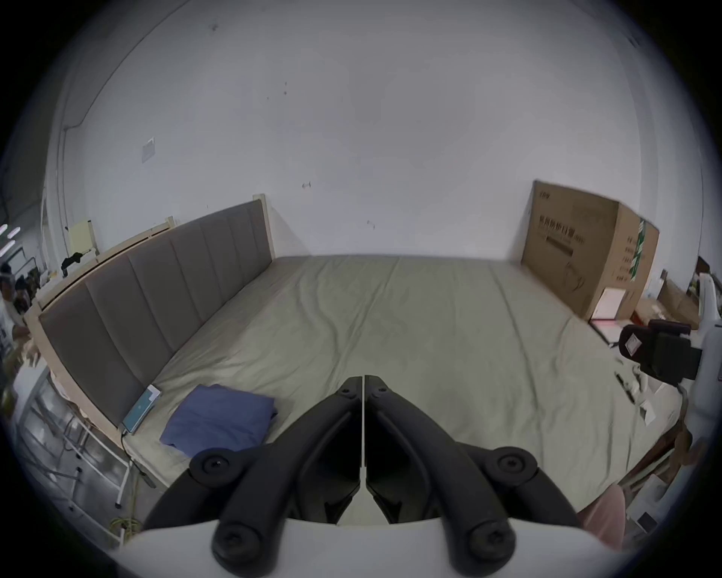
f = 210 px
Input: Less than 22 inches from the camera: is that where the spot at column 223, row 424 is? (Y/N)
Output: Y
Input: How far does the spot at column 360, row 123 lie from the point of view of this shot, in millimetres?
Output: 834 millimetres
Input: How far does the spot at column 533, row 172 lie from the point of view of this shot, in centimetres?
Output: 81.2 centimetres
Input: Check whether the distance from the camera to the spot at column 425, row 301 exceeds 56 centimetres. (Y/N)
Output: Y
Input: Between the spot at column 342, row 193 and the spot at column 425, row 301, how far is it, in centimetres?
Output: 69.4 centimetres
